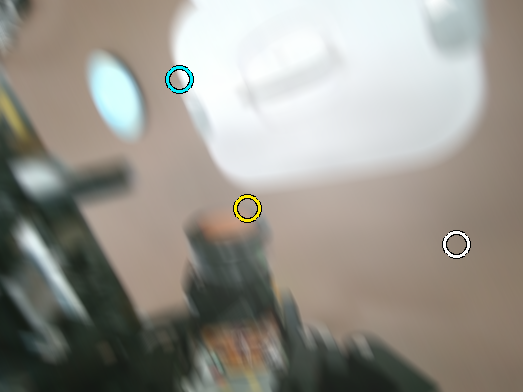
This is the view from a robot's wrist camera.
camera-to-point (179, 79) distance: 64.6 cm.
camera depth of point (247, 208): 69.3 cm.
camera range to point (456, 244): 46.5 cm.
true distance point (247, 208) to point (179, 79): 30.2 cm.
